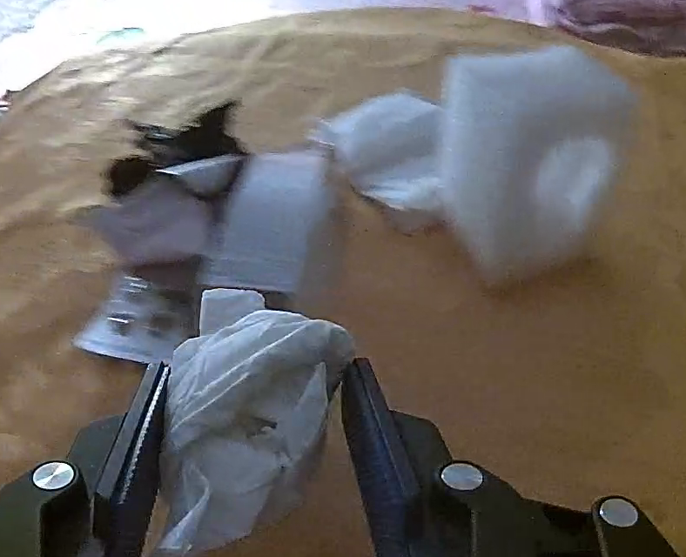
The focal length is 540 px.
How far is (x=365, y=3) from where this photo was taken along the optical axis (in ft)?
2.873

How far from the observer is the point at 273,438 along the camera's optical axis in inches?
3.89

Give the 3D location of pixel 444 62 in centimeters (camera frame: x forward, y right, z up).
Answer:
(34.2, 7.3, 14.5)

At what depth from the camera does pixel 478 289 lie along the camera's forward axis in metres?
0.202

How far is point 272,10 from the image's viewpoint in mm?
881

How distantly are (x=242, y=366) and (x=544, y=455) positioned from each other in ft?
0.346

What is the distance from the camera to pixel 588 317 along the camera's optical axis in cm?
19.0

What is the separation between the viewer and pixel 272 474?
95 millimetres

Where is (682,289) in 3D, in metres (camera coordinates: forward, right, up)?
(0.197, 0.146, -0.007)

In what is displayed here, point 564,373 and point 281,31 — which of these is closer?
point 564,373

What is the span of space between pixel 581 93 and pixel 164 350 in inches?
6.59

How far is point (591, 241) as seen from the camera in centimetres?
21.6

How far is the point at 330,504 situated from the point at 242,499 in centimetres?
6.2

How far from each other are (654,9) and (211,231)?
2.459ft

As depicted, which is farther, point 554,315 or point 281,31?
point 281,31

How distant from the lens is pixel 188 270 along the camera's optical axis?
0.183 meters

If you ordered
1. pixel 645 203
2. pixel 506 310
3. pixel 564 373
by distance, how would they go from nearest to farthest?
pixel 564 373, pixel 506 310, pixel 645 203

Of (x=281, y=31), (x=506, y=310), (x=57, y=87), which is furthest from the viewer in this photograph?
(x=281, y=31)

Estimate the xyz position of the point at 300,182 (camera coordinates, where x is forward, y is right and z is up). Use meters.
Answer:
(0.204, -0.016, 0.037)

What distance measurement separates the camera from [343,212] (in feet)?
0.776

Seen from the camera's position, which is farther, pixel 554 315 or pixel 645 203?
pixel 645 203

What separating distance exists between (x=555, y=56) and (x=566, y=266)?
0.083 m

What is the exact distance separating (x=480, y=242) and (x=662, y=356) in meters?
0.085
